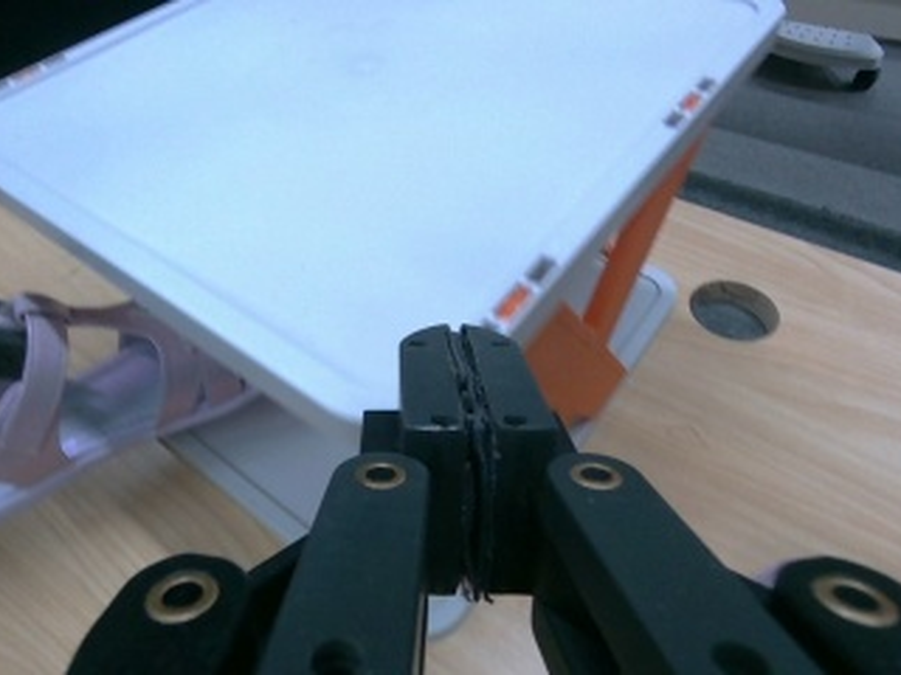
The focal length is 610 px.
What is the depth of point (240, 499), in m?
0.296
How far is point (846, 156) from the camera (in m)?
1.409
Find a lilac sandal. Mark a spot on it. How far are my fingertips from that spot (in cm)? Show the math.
Where the fingertips would meet: at (449, 372), depth ≈ 11.2 cm
Lilac sandal: at (66, 420), depth ≈ 26.6 cm
Ahead = object depth - fingertip depth = 26.6 - 11.2 = 15.4 cm
Right of the fingertips ≈ -15.5 cm
Down from the fingertips ≈ 3.0 cm
Distance = √(ahead² + right² + down²) = √(15.4² + (-15.5)² + 3.0²) = 22.1 cm
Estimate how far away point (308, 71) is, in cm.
23.8
